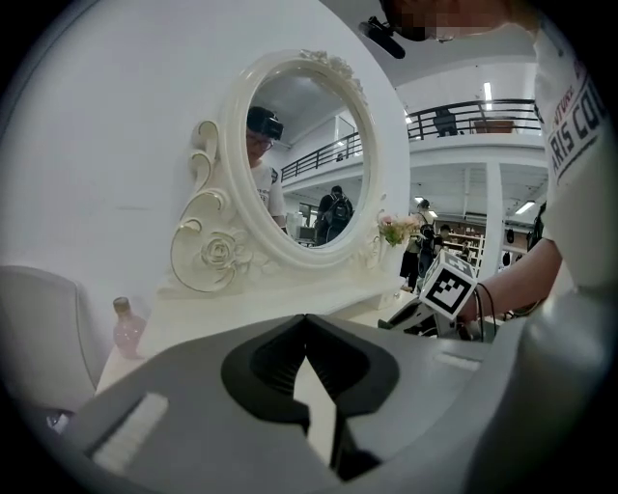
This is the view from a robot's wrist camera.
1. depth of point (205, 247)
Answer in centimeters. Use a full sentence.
Point (205, 247) is at a depth of 21.5cm.
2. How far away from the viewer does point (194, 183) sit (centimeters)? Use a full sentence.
Along the camera's viewing axis, point (194, 183) is 22.6cm out.
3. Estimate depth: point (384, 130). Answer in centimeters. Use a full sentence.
Looking through the camera, point (384, 130) is about 52.4cm away.
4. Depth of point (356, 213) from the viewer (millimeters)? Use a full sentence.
Along the camera's viewing axis, point (356, 213) is 510mm out.
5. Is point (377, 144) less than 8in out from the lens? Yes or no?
No
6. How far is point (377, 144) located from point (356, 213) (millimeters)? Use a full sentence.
Going straight from point (377, 144) to point (356, 213) covers 285mm.
